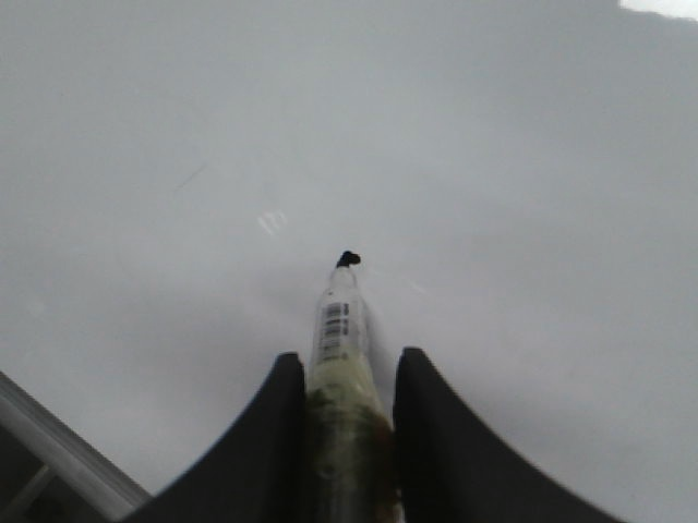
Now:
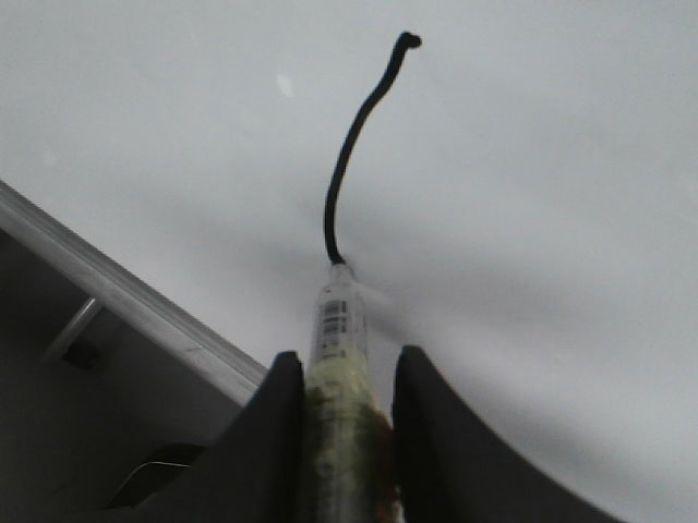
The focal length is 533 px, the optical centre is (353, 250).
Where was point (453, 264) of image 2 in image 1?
hidden
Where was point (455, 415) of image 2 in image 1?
on the gripper
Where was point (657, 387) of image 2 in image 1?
out of view
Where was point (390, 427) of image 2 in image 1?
on the gripper
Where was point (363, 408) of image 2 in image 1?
on the gripper
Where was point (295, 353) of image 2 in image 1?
on the gripper
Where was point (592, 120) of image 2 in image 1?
[499, 337]
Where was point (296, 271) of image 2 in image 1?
hidden
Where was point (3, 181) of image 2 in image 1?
out of view
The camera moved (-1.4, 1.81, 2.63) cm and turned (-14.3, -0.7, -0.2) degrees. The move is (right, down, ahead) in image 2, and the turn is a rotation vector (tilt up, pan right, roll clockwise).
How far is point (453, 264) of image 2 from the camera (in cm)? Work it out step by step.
In image 1: hidden, so can't triangulate
Estimated depth ≈ 15.7 cm
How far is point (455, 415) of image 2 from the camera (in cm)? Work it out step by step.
In image 1: it moves with the camera, so can't triangulate
Estimated depth ≈ 8.7 cm
